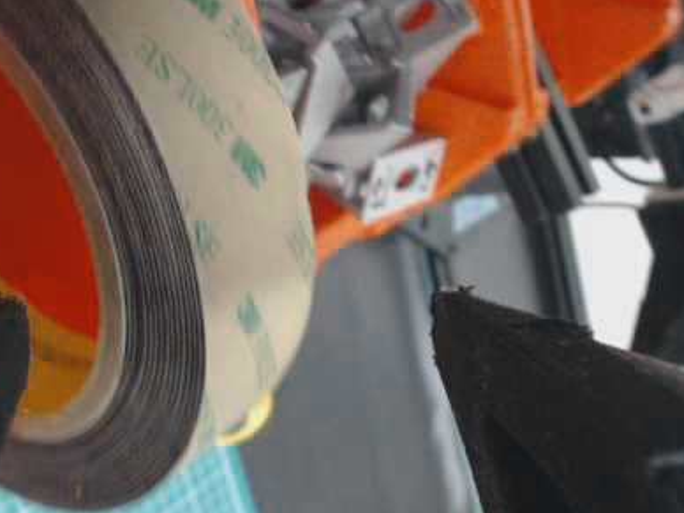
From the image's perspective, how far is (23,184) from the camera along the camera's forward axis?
215 millimetres

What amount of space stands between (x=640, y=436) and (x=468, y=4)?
0.189 m

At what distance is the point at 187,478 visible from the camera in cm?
60.8

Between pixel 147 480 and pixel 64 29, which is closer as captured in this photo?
pixel 64 29

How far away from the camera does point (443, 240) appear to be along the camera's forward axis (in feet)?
2.496

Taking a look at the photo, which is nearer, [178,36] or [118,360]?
[178,36]

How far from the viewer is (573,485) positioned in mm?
119

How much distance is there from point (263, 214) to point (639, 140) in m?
0.564

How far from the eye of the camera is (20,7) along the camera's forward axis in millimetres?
142

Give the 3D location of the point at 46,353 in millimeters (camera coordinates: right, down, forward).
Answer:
(-56, 18, 208)

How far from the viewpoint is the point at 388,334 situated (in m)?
0.751

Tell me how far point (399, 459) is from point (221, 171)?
0.637 m

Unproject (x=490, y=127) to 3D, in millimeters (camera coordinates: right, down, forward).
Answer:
(39, -34, 302)

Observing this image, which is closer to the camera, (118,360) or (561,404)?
(561,404)

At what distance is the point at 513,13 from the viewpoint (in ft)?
0.952

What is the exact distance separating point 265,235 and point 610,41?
25.8 cm

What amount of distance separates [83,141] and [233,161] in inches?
0.78

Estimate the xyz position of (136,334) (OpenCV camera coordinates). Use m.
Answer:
(-0.029, 0.011, 0.158)

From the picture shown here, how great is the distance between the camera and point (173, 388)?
0.159 m

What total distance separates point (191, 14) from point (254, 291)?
0.038m

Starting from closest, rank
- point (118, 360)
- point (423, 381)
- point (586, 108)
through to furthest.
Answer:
point (118, 360) → point (586, 108) → point (423, 381)

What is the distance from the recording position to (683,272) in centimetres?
35.6

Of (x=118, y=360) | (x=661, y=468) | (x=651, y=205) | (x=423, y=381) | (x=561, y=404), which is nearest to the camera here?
(x=661, y=468)
